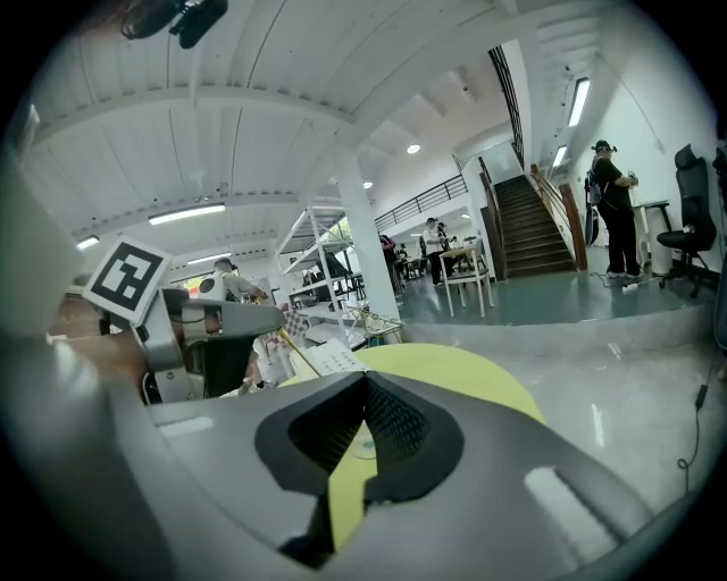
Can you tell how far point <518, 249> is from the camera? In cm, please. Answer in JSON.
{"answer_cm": 243.1}
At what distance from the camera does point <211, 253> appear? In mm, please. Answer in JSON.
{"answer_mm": 3824}
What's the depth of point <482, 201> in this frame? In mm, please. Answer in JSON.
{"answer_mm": 2538}
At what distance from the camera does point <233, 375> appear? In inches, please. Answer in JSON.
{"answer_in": 5.4}
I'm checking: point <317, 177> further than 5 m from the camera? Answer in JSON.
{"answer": false}
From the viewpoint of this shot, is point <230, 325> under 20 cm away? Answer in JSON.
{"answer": true}
